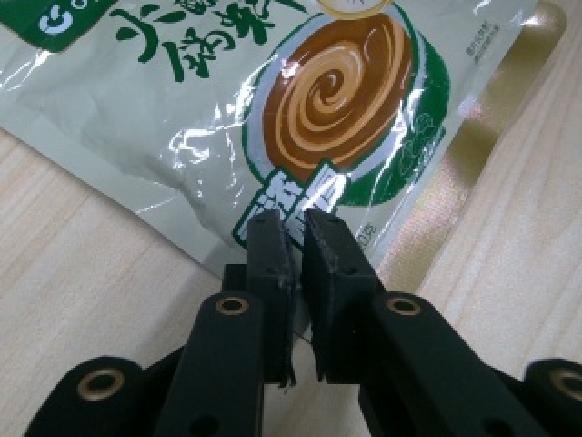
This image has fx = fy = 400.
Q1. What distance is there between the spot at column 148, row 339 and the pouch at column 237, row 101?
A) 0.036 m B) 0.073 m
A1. B

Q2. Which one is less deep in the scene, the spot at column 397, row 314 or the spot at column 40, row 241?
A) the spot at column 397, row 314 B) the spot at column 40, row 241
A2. A

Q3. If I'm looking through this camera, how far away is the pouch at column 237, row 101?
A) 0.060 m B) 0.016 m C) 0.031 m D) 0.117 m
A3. D

